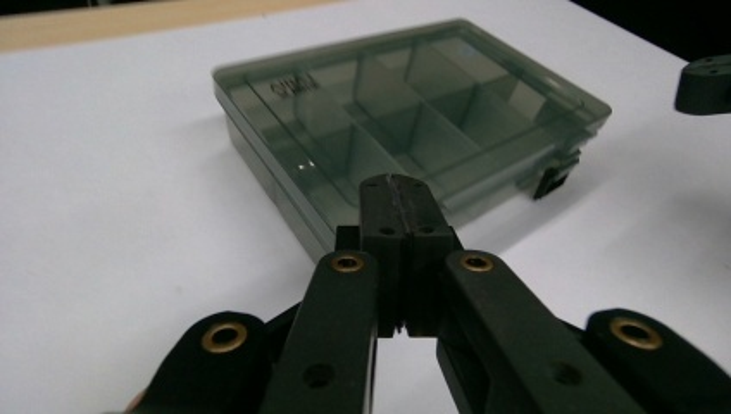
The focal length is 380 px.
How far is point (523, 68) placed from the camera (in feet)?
0.853

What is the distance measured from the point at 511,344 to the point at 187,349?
0.049m

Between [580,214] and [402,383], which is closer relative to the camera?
[402,383]

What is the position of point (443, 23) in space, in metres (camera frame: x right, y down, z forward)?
(0.059, -0.140, 0.283)

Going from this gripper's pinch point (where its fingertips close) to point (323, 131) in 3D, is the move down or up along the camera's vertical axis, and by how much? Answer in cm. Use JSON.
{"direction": "up", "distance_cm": 4.0}

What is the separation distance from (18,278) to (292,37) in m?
0.258

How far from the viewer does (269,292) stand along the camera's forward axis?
17.5cm

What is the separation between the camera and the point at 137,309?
161 mm

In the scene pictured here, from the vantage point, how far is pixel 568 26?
17.07 inches

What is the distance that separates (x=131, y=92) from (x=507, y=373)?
0.931ft

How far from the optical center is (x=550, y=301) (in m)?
0.195

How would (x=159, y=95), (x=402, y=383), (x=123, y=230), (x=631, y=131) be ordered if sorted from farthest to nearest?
(x=631, y=131) → (x=159, y=95) → (x=123, y=230) → (x=402, y=383)

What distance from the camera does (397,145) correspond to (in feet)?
0.772

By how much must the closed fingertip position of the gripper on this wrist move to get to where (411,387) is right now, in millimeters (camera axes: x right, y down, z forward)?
(9, 74, 46)

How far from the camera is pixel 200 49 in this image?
0.964 ft

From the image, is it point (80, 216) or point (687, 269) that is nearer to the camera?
point (80, 216)

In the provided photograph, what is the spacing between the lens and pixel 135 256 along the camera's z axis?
6.95 inches

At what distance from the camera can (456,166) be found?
174 mm

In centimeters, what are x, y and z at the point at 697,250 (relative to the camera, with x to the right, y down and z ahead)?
(20.9, 2.7, 23.4)

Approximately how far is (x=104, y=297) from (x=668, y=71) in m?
0.533

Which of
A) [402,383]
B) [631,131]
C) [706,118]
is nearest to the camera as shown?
[402,383]

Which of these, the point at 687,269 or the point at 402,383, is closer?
the point at 402,383

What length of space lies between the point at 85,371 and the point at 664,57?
0.578 metres

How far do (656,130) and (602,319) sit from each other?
0.343m

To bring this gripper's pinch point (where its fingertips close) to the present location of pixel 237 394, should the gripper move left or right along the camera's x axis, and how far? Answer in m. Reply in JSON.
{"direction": "left", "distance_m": 0.027}

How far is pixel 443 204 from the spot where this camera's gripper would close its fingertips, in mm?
57

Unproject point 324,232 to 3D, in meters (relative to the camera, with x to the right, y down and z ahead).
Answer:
(-0.016, 0.010, 0.147)
